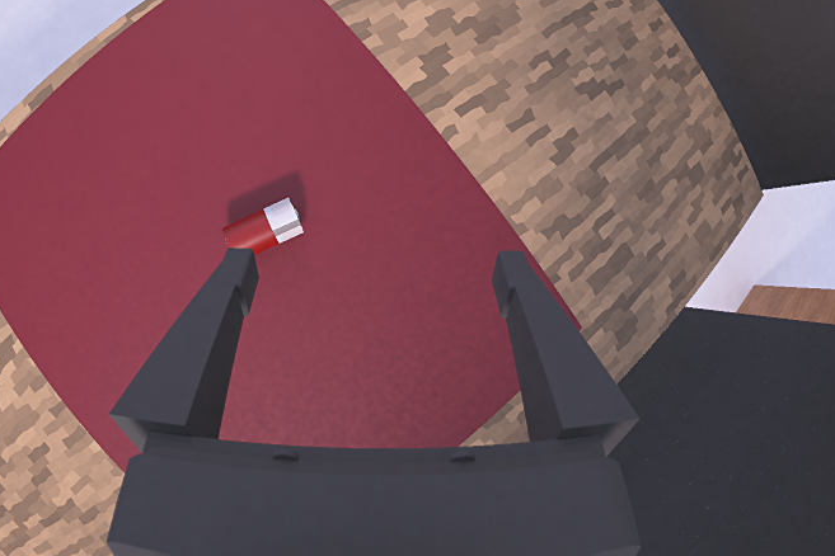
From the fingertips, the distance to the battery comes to 16.3 cm.
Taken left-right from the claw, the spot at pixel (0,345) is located 31.4 cm to the left.
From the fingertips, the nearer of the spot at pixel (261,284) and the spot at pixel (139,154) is the spot at pixel (261,284).
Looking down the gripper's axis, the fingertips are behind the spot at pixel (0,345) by 5.5 cm.
